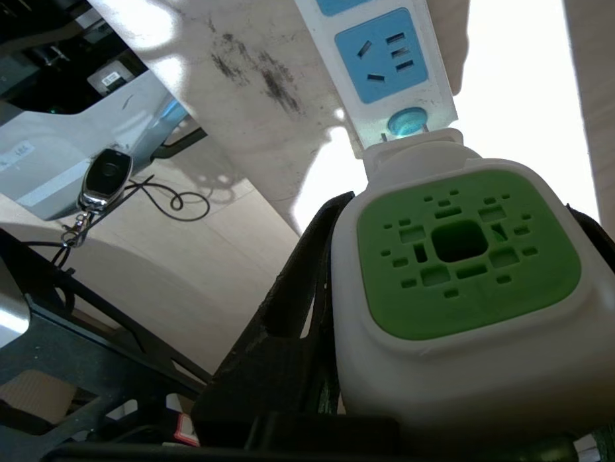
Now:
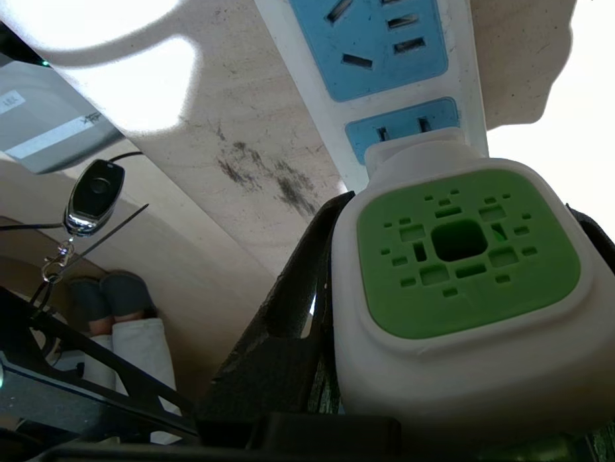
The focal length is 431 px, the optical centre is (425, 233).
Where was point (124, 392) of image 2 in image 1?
[140, 350]
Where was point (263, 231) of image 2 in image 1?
[254, 131]
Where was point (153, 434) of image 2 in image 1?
[169, 397]
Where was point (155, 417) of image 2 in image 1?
[171, 376]
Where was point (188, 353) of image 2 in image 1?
hidden
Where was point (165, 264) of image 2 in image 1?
[171, 315]
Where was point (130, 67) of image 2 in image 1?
out of view
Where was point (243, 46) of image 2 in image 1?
out of view
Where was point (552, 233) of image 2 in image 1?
on the gripper
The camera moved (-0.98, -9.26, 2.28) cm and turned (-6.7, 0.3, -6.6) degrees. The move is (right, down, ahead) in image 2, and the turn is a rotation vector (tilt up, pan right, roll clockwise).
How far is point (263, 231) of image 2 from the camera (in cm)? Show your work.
Same point in image 1: (254, 131)
Lens distortion: small
Corrected for the turn = (254, 131) rotated by (6.7, -0.3, 6.6) degrees = (261, 56)
Shift in y = 56 − 231 = -175 px
Pixels from centre = 56 − 233 = -177 px
Depth = (focal length × move down − pixels from centre × move ahead) / shift = (431 × (-9.26) − (-177) × 2.28) / (-175) = (-3991.06 − (-403.56)) / (-175) = -3587.5 / (-175) = 20.5 cm
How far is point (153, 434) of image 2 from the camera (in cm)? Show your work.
Same point in image 1: (169, 397)
Lens distortion: small
Corrected for the turn = (169, 397) rotated by (6.7, -0.3, 6.6) degrees = (160, 313)
Shift in y = 313 − 434 = -121 px
Pixels from centre = 313 − 233 = 80 px
Depth = (focal length × move down − pixels from centre × move ahead) / shift = (431 × (-9.26) − 80 × 2.28) / (-121) = (-3991.06 − 182.4) / (-121) = -4173.46 / (-121) = 34.5 cm
